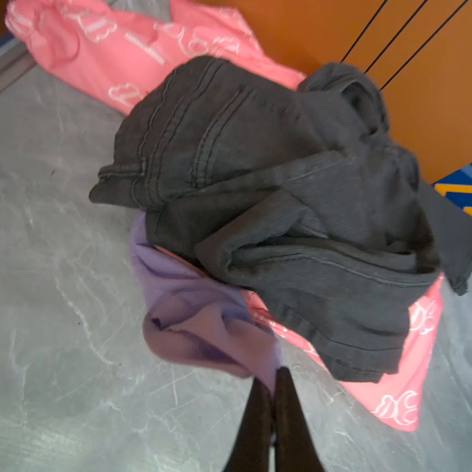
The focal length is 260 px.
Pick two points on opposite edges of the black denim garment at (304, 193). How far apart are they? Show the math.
Physical span ≈ 27.8 cm
Opposite edges: (158, 87), (430, 285)
Span in pixels = √((430 − 158)² + (285 − 87)²) = 336 px
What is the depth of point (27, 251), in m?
0.228
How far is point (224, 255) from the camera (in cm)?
18.6
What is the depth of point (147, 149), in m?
0.210
